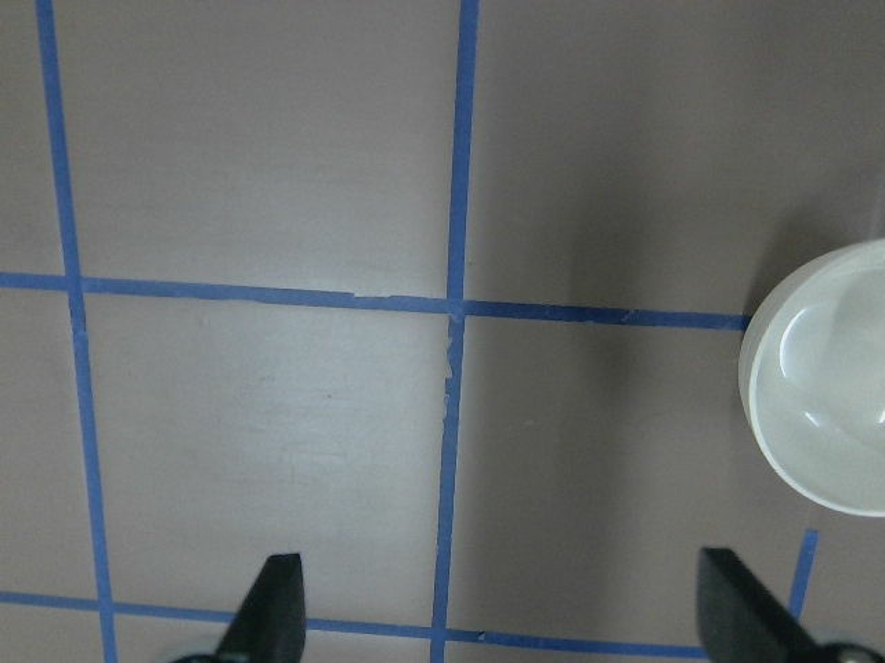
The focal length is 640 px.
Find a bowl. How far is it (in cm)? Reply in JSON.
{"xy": [812, 351], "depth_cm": 39.0}
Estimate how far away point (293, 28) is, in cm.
35.9
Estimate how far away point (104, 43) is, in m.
0.37
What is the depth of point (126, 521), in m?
0.44
